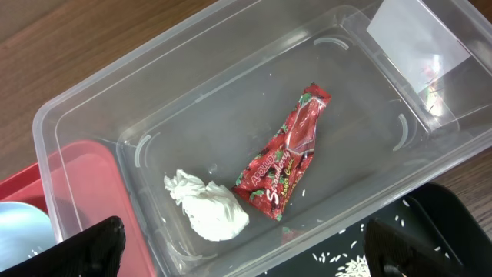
In order to align with the red wrapper at (267, 181), should the arm translate left or right?

Should be right.

how far forward along the approach axis is the red wrapper at (267, 181) relative to the finger tips

The red wrapper at (267, 181): 5.2 in.

